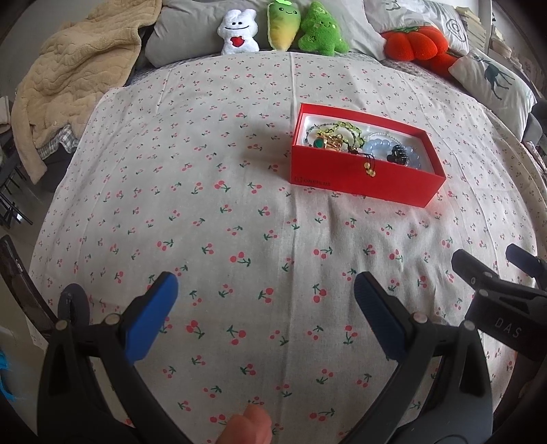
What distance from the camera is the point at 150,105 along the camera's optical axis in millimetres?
392

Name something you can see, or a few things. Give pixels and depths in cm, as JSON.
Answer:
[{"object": "bed", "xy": [205, 205], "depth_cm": 22.3}]

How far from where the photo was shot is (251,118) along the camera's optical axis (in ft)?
1.008

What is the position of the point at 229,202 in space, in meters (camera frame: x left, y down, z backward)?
(0.038, -0.014, -0.222)

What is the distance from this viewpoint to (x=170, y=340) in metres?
0.146

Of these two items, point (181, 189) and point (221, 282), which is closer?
point (221, 282)

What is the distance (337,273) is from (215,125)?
0.276 metres

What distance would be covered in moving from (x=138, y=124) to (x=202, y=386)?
1.552ft

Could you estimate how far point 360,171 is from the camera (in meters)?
0.199

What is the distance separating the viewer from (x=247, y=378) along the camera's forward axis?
12.7 centimetres

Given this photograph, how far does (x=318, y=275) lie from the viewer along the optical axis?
0.585ft

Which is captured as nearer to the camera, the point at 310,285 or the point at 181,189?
the point at 310,285

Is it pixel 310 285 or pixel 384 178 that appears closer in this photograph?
pixel 310 285

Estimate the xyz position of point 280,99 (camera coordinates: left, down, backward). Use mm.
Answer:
(-29, -208, -340)

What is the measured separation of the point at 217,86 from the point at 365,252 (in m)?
0.408

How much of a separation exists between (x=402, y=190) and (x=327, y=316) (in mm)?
160

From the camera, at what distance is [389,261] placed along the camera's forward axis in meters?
0.179

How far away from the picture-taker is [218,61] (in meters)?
0.392
